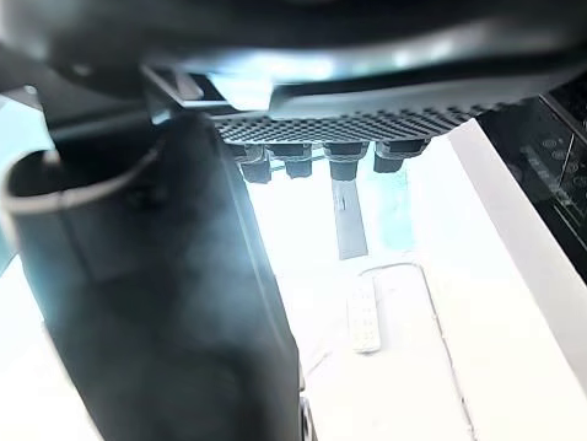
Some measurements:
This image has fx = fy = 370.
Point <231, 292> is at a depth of 0.056 metres.
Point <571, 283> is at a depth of 0.269 metres.
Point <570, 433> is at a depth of 0.250 metres.
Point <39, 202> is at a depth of 0.048 metres.
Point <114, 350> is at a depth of 0.052 metres.
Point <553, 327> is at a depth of 0.254 metres.
